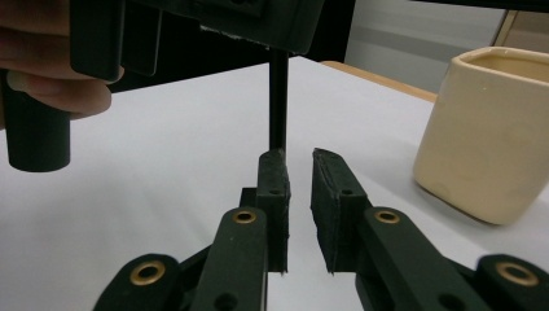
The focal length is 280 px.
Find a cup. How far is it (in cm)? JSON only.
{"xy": [481, 165], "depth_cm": 19.5}
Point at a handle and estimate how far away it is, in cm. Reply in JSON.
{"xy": [36, 122], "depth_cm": 14.6}
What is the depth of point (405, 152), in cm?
29.8
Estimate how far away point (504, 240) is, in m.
0.203
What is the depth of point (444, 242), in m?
0.201
